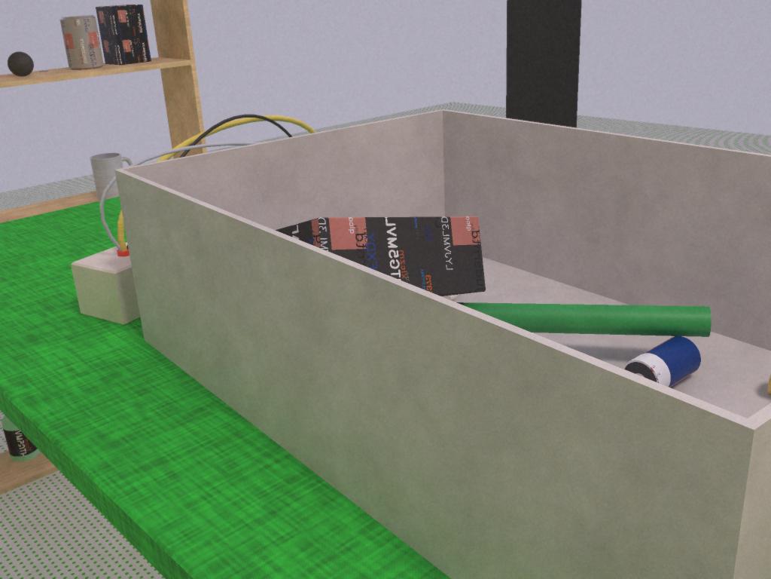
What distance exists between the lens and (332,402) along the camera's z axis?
1.677ft

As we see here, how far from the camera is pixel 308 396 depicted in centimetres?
53.5

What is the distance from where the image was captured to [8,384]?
706 mm

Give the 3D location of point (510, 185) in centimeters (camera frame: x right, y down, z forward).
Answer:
(13.8, -11.6, 88.3)

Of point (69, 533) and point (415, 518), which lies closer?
point (415, 518)

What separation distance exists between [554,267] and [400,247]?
0.28 m

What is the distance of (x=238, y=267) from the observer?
0.57m

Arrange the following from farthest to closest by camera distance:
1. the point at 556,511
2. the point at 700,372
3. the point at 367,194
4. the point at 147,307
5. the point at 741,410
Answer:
the point at 367,194 → the point at 147,307 → the point at 700,372 → the point at 741,410 → the point at 556,511

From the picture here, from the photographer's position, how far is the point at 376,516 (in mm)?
505

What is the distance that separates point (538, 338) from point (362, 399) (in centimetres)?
15.9

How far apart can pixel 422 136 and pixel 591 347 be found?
1.136 feet

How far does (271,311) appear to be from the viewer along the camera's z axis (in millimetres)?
545

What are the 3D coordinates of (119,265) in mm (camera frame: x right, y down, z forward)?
(-271, -24, 811)

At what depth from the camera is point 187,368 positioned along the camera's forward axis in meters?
0.71

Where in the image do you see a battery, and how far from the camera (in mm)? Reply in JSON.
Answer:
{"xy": [667, 361], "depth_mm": 619}

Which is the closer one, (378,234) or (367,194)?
(378,234)

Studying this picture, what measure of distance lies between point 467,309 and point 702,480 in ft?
0.44

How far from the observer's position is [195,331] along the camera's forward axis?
66.8 cm
